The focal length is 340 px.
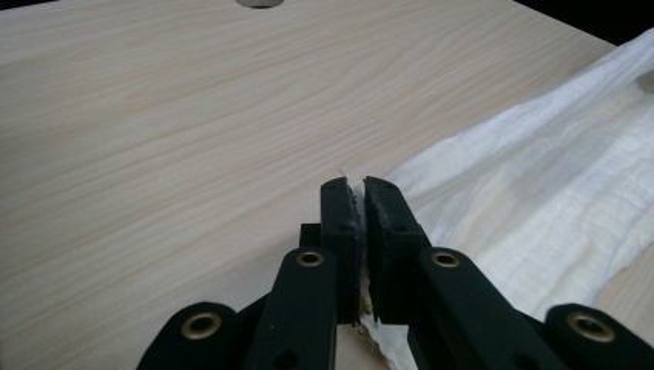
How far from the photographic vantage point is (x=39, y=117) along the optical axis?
0.696ft

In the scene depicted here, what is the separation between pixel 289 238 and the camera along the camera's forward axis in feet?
0.558

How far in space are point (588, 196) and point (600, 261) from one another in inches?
1.71

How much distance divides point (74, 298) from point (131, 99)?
0.140m

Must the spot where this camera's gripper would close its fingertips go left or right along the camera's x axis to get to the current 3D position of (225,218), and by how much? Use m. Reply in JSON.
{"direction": "left", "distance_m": 0.063}

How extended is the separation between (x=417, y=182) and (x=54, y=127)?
224 mm

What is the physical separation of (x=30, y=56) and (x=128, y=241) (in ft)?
0.657

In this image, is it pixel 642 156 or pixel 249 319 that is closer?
pixel 249 319

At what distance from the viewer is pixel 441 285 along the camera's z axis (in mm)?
63

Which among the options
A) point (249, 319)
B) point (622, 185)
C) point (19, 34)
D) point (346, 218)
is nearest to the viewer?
point (249, 319)

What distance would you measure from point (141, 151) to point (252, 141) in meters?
0.066

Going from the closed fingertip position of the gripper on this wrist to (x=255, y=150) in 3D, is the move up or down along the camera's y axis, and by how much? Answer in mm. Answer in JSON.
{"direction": "up", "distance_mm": 29}

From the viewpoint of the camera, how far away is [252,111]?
0.752 feet

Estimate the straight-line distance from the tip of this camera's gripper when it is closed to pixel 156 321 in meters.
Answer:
0.101

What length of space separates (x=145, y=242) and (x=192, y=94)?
0.118 m

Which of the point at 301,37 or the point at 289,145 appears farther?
the point at 301,37

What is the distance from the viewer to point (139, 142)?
20.5cm

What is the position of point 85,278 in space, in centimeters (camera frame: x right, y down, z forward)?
(-11.0, 4.2, 15.1)

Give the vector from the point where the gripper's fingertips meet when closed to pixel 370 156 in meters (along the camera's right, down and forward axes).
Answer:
(0.018, -0.025, 0.097)

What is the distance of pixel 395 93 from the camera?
0.254 metres

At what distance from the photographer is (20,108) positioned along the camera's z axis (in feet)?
0.710

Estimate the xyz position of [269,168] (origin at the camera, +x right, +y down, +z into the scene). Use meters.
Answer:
(-0.034, -0.010, 0.199)

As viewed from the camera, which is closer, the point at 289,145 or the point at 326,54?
the point at 289,145

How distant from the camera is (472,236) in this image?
0.581 feet

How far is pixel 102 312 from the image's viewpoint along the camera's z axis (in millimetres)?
142

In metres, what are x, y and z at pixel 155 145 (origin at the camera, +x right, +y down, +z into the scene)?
(-0.105, -0.024, 0.204)

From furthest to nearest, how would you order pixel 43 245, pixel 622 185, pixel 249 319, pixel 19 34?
1. pixel 19 34
2. pixel 622 185
3. pixel 43 245
4. pixel 249 319
